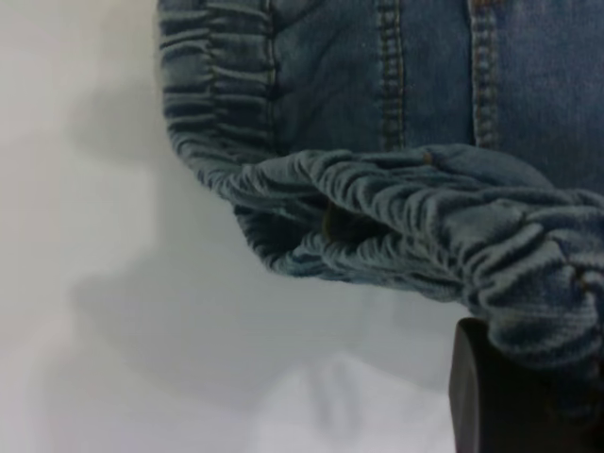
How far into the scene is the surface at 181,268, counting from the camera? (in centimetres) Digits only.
24.7
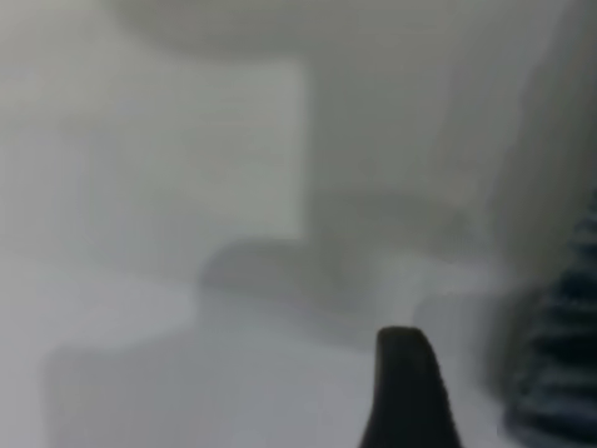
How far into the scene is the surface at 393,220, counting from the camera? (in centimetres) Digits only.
14.2
